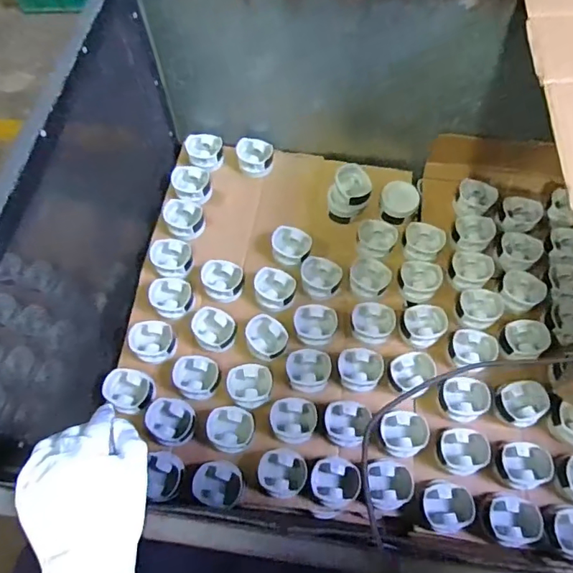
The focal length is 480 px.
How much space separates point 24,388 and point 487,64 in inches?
45.11

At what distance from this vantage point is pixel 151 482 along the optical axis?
73.9 centimetres

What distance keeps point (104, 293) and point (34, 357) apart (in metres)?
0.22

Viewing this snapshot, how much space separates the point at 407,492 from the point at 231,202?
25.09 inches

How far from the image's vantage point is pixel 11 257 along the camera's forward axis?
3.743 feet

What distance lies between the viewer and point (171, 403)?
31.02 inches

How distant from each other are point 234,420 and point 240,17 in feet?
2.17

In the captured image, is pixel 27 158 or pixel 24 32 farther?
pixel 24 32

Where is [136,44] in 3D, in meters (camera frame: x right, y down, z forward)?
(-0.256, -0.411, 0.810)

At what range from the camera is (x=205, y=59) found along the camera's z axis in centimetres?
89.3

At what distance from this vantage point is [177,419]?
2.643ft

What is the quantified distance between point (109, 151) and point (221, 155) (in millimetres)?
230

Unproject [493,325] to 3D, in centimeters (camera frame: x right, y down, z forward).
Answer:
(37.0, 7.0, 85.2)

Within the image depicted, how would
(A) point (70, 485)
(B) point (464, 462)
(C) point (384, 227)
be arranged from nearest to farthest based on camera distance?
(A) point (70, 485), (B) point (464, 462), (C) point (384, 227)

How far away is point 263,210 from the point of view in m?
1.02

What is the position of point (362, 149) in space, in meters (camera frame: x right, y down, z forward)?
(0.164, -0.297, 1.034)

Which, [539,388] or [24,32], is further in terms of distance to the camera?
[24,32]

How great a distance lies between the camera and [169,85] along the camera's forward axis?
0.93m

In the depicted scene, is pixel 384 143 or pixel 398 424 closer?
pixel 398 424

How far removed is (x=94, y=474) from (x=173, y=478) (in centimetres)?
39.8

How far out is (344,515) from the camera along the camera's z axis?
785 millimetres

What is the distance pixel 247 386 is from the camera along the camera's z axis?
2.697 feet

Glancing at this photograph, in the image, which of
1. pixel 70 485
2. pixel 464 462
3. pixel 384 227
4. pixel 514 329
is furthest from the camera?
pixel 384 227
